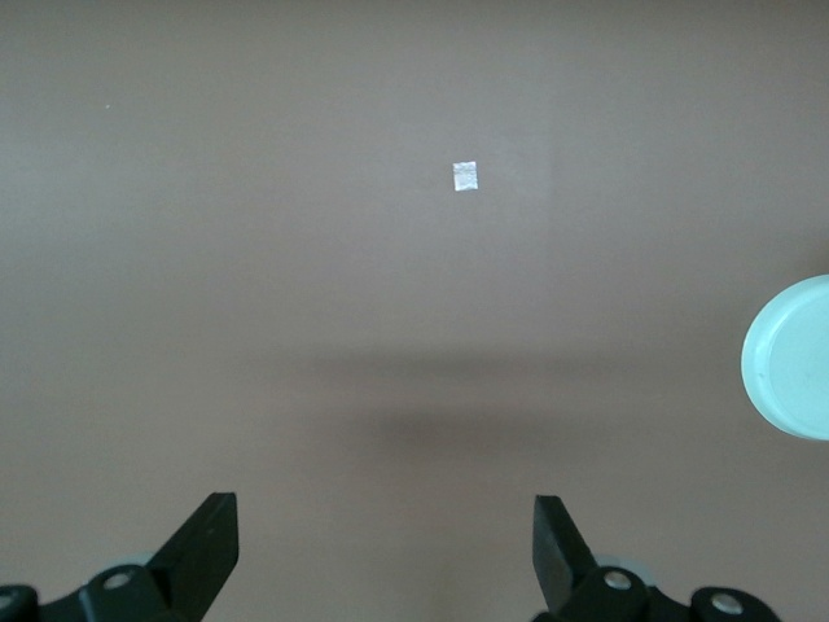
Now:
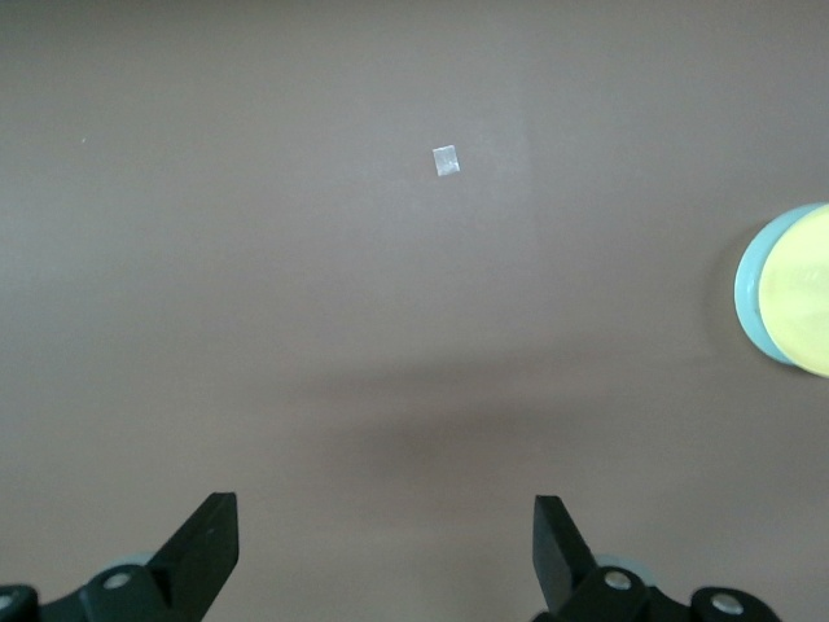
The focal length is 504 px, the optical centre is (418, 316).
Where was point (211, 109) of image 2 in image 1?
[236, 93]
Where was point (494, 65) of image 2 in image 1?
[527, 85]
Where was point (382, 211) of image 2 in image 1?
[394, 219]
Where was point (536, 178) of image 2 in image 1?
[555, 206]
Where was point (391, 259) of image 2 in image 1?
[396, 269]
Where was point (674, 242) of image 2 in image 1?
[687, 291]
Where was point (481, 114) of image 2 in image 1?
[507, 134]
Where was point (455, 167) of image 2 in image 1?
[473, 185]
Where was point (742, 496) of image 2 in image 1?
[721, 559]
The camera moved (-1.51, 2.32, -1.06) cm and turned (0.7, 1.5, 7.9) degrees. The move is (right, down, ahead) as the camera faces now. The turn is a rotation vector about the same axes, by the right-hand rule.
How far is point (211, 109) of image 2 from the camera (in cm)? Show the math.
Same point in image 1: (236, 93)
Lens distortion: small
Without the rotation = (236, 93) rotated by (-0.7, -1.5, -7.9) degrees = (193, 126)
Parallax in x = 193 - 211 = -18 px
Pixels from centre = 193 - 418 = -225 px
Depth = (focal length * move right - pixels from centre * move ahead) / parallax = (504 * (-1.51) - (-225) * (-1.06)) / (-18) = (-761.04 - 238.5) / (-18) = -999.54 / (-18) = 55.5 cm
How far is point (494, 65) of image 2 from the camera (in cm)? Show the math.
Same point in image 1: (527, 85)
Lens distortion: small
Without the rotation = (527, 85) rotated by (-0.7, -1.5, -7.9) degrees = (481, 82)
Parallax in y = 82 - 65 = 17 px
Pixels from centre = 82 - 316 = -234 px
Depth = (focal length * move down - pixels from centre * move ahead) / parallax = (504 * 2.32 - (-234) * (-1.06)) / 17 = (1169.28 - 248.04) / 17 = 921.24 / 17 = 54.2 cm
